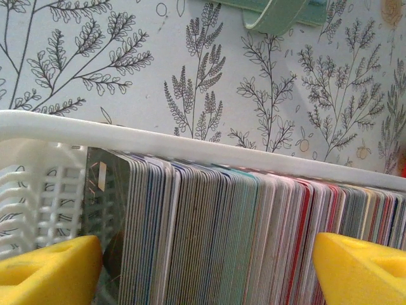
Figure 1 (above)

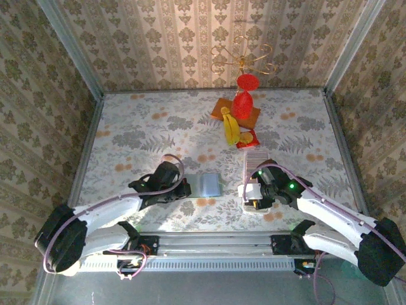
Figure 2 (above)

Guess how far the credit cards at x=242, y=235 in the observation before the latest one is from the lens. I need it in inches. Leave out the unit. 3.8
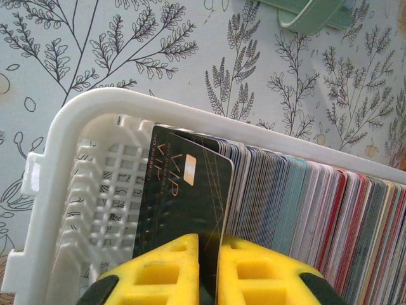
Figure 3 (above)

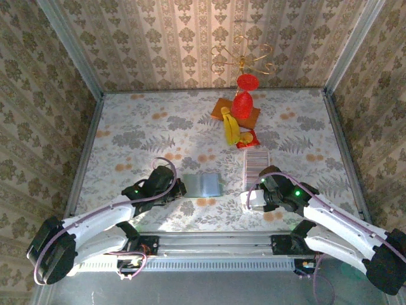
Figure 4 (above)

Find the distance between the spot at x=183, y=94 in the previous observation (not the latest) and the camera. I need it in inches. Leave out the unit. 5.5
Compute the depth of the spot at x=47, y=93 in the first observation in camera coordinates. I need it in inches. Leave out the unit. 4.4
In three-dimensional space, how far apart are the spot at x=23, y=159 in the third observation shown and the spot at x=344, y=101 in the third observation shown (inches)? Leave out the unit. 8.6
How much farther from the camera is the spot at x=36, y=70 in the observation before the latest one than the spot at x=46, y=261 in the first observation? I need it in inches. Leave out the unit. 1.5
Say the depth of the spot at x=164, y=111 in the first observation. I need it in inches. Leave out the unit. 5.3
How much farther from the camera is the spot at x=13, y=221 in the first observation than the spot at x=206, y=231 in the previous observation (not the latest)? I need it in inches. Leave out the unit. 1.3
